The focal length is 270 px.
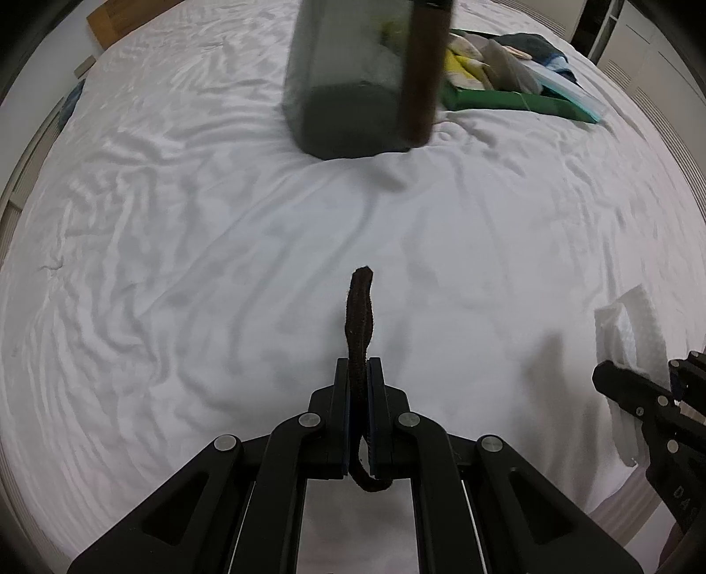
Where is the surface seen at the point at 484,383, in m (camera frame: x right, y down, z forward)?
(0.081, 0.054, 0.146)

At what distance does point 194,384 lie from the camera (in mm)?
149

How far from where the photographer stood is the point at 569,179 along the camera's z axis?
0.610ft

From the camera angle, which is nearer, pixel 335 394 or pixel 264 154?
pixel 335 394

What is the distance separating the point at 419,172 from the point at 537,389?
178 millimetres

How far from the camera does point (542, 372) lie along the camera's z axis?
14.6cm

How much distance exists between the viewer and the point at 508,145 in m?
0.194

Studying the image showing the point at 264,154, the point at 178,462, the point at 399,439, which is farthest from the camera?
the point at 264,154

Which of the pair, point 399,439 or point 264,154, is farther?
point 264,154

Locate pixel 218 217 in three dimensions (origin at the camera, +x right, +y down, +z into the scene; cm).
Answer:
(-10.3, -5.9, 18.1)

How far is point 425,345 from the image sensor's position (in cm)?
15.3

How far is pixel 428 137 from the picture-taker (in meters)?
0.131

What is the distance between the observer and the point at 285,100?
0.679ft

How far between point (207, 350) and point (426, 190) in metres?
0.187

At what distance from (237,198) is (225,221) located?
0.072ft

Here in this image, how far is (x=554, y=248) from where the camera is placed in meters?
0.166

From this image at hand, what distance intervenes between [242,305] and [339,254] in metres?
0.070

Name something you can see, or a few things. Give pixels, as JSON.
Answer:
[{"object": "dark band", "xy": [361, 309]}]
